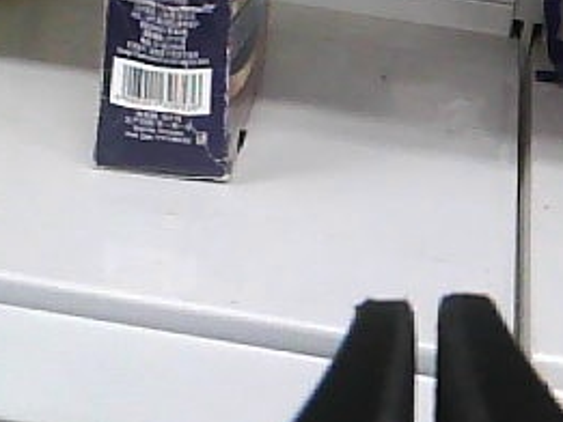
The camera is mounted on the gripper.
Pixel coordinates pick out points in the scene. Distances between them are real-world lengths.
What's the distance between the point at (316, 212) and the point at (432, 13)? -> 10.8 inches.
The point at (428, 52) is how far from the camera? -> 20.8 inches.
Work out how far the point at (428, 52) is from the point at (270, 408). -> 11.6 inches.
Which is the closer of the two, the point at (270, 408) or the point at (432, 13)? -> The point at (270, 408).
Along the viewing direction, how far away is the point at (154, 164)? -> 13.7 inches.
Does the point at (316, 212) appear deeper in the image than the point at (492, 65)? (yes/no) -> No.
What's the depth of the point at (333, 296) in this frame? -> 11.4 inches.
